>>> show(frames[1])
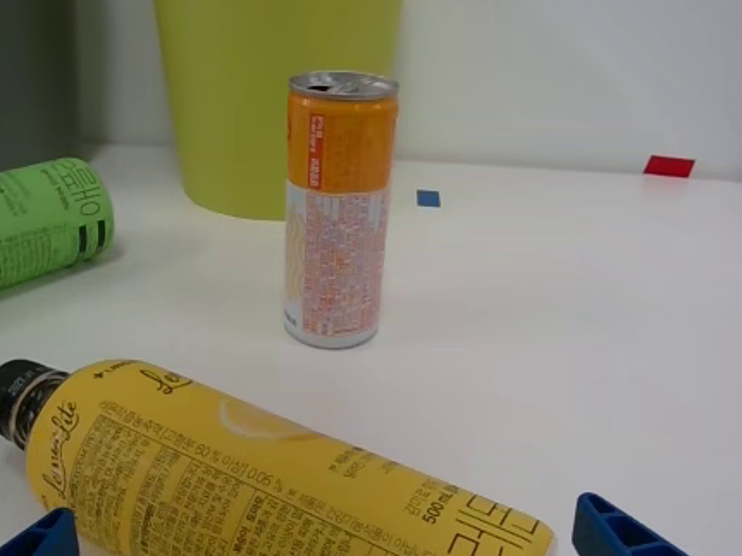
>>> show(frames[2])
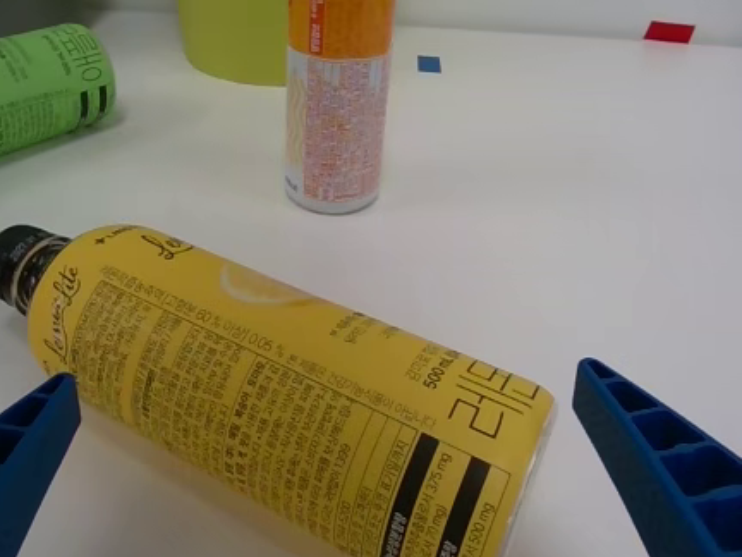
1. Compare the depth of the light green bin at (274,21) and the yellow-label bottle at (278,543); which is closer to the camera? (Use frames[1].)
the yellow-label bottle
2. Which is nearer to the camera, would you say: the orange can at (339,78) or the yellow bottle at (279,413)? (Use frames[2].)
the yellow bottle
